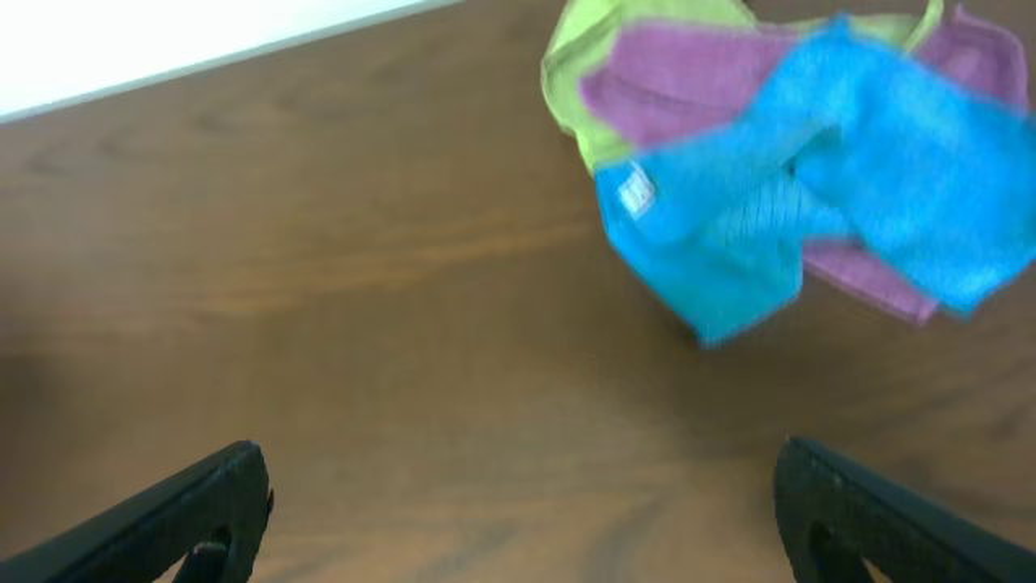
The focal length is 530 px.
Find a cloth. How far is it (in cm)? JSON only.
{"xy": [865, 144], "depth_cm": 34.5}
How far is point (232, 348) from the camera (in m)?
0.387
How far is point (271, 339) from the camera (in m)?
0.386
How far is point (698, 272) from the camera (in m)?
0.338
